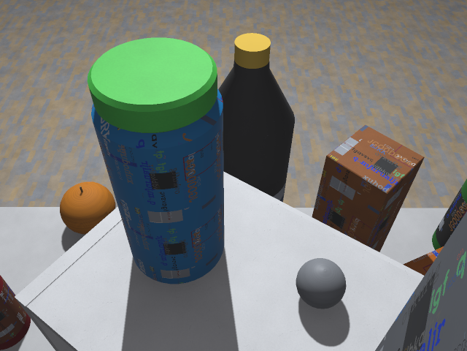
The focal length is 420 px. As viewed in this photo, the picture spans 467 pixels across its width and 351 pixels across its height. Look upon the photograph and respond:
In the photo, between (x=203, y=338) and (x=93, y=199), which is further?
(x=93, y=199)

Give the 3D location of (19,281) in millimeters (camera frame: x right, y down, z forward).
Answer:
(-275, 135, 543)

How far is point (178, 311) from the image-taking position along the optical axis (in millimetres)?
258

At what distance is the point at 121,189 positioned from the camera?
0.686ft

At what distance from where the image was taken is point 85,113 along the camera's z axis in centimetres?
175.7

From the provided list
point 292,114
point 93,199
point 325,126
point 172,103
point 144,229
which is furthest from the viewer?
point 325,126

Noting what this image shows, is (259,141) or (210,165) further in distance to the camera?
(259,141)

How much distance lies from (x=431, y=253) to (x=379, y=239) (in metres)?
0.06

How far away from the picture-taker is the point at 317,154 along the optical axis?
160.3cm

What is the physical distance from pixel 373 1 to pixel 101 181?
193.9 cm

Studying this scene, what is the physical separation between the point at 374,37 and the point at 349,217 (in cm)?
200.6

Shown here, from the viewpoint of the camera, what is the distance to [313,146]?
1.63 meters

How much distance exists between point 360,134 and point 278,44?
1.81m

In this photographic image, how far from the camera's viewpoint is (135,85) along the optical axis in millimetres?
178

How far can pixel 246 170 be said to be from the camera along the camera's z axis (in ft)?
1.31

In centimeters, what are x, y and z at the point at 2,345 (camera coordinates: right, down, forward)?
(-26.0, 19.1, 47.7)

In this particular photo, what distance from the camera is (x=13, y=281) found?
54.2cm
